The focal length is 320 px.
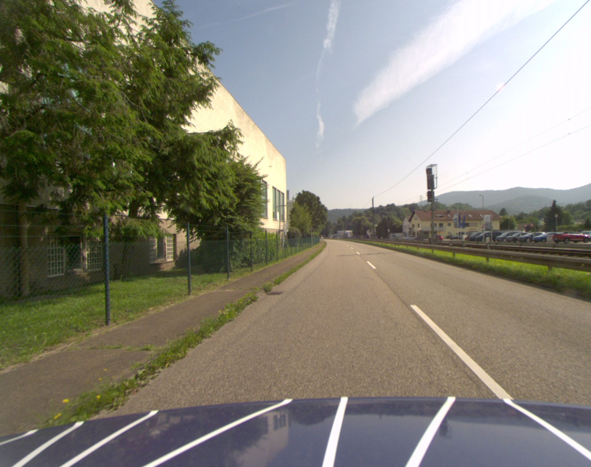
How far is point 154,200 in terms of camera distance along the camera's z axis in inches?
351

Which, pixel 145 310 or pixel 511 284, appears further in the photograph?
pixel 511 284

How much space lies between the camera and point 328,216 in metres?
68.2

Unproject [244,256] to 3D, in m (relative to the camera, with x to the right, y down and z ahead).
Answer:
(-2.06, 0.98, 13.99)

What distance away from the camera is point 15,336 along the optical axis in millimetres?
5607

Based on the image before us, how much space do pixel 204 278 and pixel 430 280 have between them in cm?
821

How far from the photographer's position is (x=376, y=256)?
2225 cm

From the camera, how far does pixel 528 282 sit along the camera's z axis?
8.12 m

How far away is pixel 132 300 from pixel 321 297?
474cm

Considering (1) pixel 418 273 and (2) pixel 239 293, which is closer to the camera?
(2) pixel 239 293

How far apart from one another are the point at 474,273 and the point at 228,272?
9013mm

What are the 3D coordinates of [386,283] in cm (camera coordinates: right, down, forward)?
(309, 168, 1024)

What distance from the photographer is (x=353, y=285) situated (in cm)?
1032

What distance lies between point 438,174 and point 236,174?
1978 cm

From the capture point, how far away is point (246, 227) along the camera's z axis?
1300cm

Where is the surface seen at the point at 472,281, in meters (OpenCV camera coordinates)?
(5.82, 1.57, 9.55)

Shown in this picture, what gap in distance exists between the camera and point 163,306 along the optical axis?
25.3 feet

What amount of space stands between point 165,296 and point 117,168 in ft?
12.3

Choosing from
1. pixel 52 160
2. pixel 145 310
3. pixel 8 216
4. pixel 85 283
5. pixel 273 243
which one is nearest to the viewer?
pixel 52 160

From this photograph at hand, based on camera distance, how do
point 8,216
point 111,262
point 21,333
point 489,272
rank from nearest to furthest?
1. point 21,333
2. point 8,216
3. point 489,272
4. point 111,262

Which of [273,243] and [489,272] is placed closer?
[489,272]

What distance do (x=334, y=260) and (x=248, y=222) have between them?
9.29 meters

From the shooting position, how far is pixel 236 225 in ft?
41.5
